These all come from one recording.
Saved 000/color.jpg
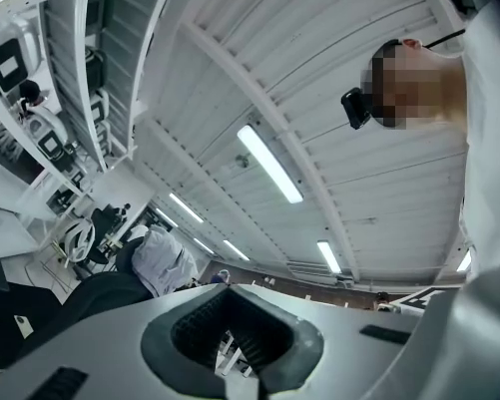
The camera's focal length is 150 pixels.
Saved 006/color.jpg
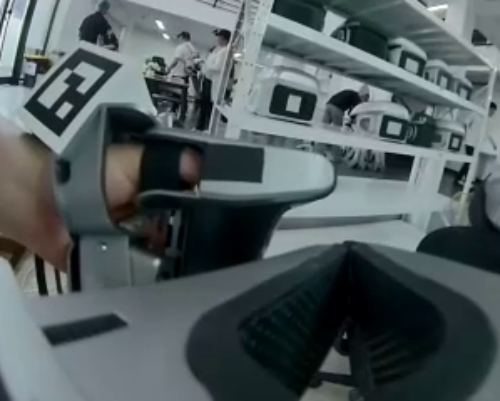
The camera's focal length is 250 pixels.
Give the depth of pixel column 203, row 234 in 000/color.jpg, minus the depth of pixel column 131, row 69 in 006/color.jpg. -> 5.01 metres
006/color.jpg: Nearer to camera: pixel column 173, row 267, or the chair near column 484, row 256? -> pixel column 173, row 267
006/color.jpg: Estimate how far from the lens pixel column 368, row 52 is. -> 1.08 metres
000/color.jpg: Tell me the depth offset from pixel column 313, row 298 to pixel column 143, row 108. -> -1.74 metres
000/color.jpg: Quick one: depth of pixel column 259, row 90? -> 1.48 metres
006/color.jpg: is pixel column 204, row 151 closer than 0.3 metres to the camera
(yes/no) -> yes
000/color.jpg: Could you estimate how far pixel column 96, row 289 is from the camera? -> 0.18 metres
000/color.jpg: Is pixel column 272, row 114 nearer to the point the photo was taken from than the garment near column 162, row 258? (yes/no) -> no
